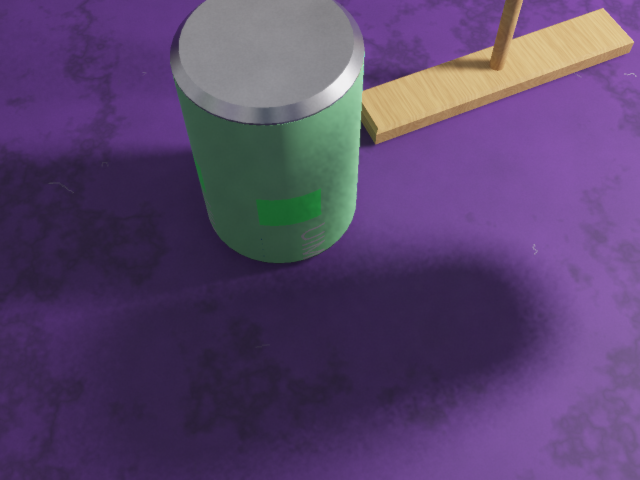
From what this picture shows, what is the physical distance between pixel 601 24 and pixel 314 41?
0.219 m

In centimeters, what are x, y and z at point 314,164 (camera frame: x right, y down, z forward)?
(-0.2, -3.0, 29.4)

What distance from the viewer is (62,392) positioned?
32.6 cm

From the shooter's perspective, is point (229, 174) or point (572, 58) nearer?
point (229, 174)

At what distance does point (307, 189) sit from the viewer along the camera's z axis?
306mm

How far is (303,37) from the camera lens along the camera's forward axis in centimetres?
28.2

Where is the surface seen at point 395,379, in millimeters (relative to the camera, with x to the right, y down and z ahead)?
(33, 61, 328)

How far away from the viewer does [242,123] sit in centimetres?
26.7

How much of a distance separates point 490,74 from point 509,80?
1.1 cm

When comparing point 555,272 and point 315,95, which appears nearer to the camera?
point 315,95

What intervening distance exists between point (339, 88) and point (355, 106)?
0.067ft

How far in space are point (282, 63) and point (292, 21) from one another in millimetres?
22

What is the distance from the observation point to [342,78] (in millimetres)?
273

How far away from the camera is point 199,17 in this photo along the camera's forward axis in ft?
0.946

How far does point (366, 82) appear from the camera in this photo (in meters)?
0.417

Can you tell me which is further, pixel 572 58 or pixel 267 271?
pixel 572 58

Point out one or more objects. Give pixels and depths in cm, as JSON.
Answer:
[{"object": "can", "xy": [273, 121], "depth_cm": 26.6}]

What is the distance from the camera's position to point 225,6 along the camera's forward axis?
29.1 cm
